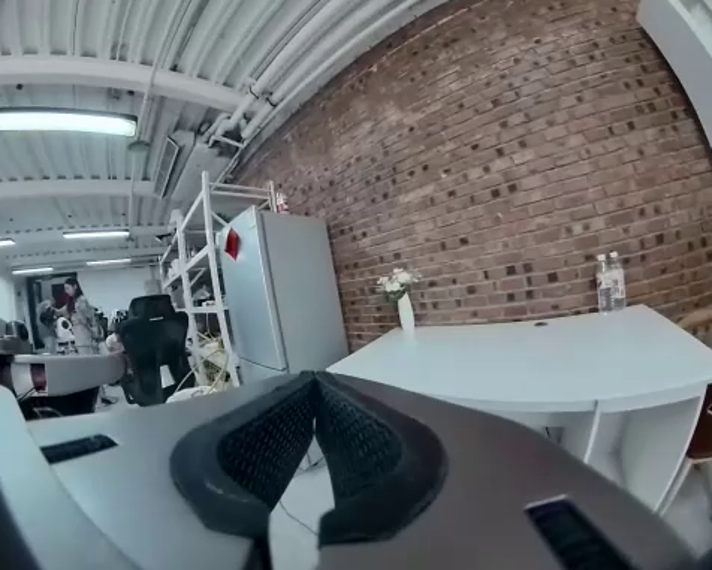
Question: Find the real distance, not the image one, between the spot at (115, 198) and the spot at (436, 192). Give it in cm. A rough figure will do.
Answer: 438

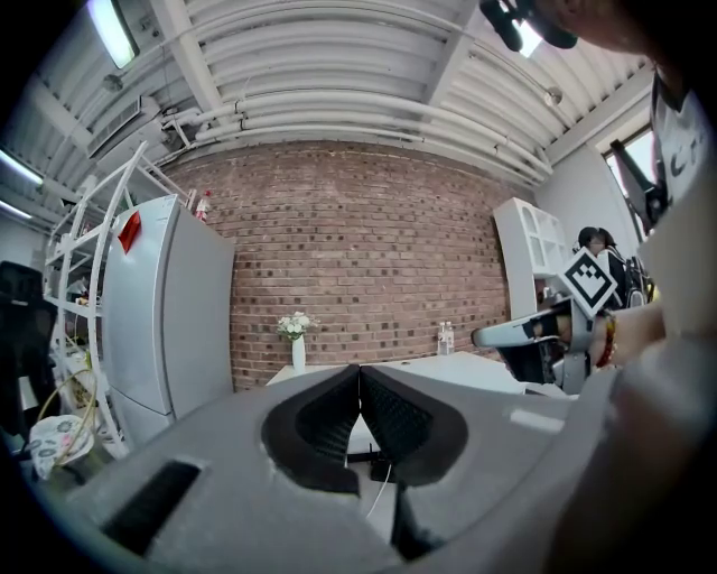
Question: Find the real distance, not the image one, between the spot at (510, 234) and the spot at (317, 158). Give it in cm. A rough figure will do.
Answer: 176

